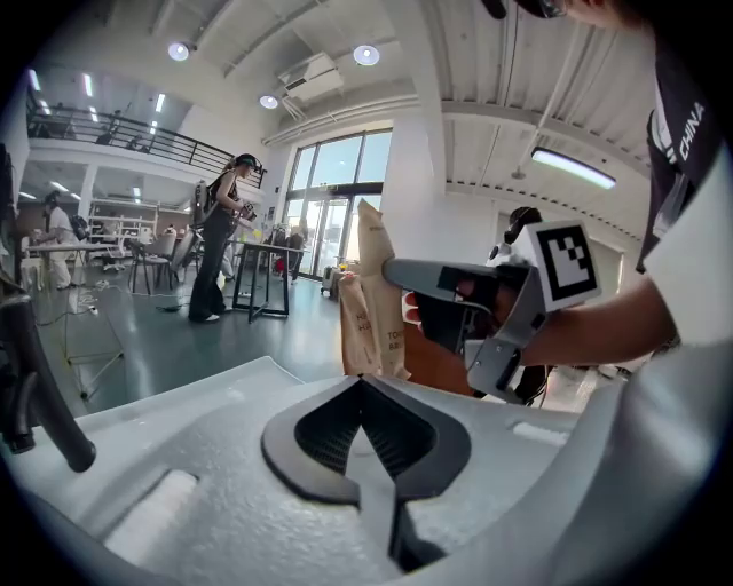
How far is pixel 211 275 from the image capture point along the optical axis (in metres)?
1.196

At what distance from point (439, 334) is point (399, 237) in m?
3.521

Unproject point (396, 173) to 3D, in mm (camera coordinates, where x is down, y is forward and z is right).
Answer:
(-2566, 3314, 775)

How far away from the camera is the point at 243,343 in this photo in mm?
1122

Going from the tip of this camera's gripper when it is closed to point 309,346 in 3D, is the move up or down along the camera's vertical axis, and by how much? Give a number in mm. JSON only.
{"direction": "down", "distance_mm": 408}

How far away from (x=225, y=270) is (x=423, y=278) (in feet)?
11.992

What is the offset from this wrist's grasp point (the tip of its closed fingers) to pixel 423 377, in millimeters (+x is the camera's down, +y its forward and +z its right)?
(454, 805, 353)

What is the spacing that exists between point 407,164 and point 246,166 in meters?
3.280

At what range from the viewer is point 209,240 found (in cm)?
112.7

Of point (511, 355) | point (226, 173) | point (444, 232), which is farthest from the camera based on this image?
point (444, 232)

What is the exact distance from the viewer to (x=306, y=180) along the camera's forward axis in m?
4.736

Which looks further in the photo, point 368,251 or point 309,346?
point 309,346

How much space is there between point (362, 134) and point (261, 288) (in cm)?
484.2

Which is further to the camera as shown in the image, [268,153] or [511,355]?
[268,153]

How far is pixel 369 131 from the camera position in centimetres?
376.4

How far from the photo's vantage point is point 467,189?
108.54 inches

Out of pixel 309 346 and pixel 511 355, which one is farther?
pixel 309 346

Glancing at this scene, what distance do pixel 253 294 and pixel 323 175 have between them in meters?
4.537

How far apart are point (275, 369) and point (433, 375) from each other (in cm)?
88.6

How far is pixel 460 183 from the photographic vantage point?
279.4 cm

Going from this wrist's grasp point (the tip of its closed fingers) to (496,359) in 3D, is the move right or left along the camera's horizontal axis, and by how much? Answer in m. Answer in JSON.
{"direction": "right", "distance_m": 0.100}

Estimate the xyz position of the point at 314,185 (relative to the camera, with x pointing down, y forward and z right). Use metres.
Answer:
(-3.125, 4.603, -1.398)

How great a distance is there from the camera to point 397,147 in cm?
322.8

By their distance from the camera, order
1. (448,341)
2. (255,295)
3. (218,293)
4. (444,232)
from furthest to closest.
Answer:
(444,232) → (255,295) → (218,293) → (448,341)

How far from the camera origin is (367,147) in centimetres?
388.1

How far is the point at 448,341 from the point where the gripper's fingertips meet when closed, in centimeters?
10.3

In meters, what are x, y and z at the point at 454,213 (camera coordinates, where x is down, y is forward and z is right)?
(-1.510, 2.976, 1.810)
